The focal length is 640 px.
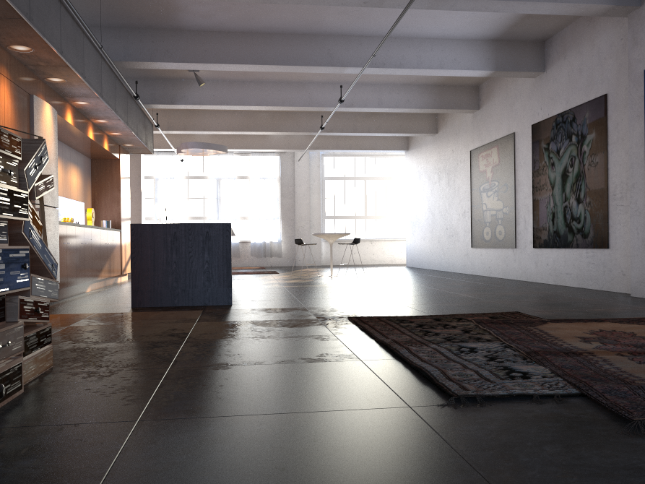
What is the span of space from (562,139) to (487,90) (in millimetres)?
3332

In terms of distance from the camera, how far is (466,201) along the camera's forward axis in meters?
14.1

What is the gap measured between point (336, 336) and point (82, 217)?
8.70m

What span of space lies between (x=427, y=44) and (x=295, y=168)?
11361 mm

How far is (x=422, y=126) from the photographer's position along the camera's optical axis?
16169mm

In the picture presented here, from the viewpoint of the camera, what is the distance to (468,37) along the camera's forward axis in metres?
10.2

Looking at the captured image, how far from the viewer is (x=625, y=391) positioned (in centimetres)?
273

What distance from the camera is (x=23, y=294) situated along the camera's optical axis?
3438mm

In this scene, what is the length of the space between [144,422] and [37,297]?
4.71ft

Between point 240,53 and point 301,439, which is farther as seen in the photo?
point 240,53

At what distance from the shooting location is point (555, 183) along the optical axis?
33.2ft

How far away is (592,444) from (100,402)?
2.03 m

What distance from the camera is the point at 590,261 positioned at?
914cm

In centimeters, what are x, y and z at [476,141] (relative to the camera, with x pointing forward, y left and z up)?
(1354, -326, 214)

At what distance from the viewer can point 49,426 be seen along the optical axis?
2.47 m

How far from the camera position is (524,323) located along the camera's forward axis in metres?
5.13

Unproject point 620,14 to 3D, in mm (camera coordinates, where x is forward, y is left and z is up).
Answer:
(7838, -3668, 2795)

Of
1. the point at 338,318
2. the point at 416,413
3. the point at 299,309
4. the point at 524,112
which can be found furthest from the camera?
the point at 524,112

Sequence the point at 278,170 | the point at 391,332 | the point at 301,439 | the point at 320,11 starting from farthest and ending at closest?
the point at 278,170 → the point at 320,11 → the point at 391,332 → the point at 301,439

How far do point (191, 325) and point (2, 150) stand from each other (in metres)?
2.89

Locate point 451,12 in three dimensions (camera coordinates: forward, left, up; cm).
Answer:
(910, -184, 326)

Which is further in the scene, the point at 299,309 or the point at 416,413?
the point at 299,309

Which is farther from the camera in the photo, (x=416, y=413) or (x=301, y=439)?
(x=416, y=413)
